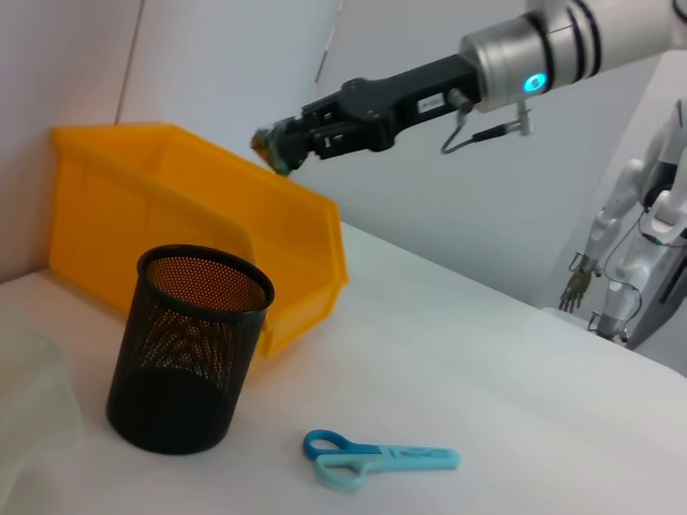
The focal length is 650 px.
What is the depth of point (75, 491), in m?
0.348
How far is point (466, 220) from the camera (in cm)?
87.3
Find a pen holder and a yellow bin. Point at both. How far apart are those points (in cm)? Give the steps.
Pen holder: pixel (220, 289), depth ≈ 43.2 cm
Yellow bin: pixel (142, 188), depth ≈ 46.4 cm
Gap in the image plane ≈ 9.3 cm
Depth gap = 46.4 - 43.2 = 3.2 cm
Distance = √(gap in the image plane² + depth gap²) = √(9.3² + 3.2²) = 9.8 cm
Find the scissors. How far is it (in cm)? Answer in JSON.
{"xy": [361, 458], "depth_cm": 43.6}
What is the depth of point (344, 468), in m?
0.434
